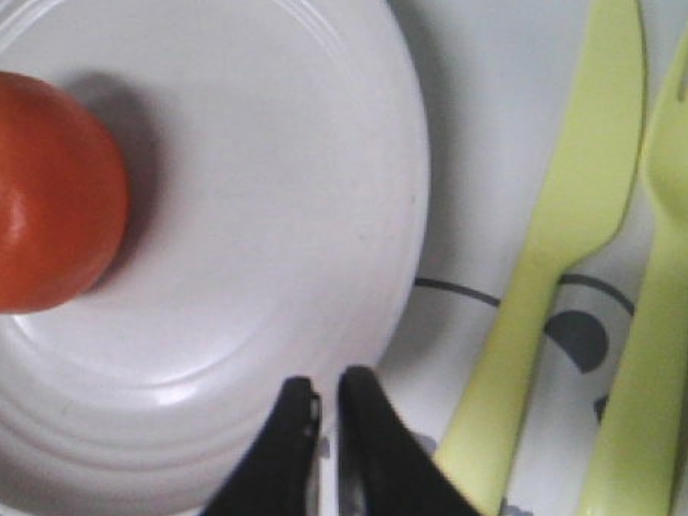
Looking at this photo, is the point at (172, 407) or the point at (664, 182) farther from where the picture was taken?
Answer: the point at (172, 407)
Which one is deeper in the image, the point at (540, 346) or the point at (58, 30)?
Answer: the point at (58, 30)
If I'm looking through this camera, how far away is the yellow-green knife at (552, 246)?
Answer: 201 millimeters
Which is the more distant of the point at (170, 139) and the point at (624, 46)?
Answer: the point at (170, 139)
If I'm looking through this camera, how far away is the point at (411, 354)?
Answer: 212 millimeters
